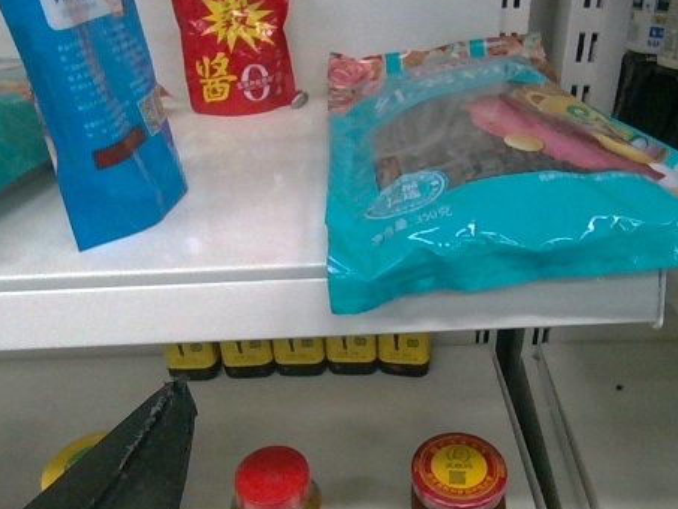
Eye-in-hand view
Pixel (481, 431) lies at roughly 0.62 metres from the camera.
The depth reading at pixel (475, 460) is 0.44 metres.
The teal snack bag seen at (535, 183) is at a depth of 0.27 metres.
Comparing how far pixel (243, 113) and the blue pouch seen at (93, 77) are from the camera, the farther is pixel (243, 113).
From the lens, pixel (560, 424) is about 0.62 metres away.
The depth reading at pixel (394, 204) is 0.29 metres.
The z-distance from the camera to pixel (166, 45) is 0.57 metres.
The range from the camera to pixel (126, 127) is 0.33 metres.
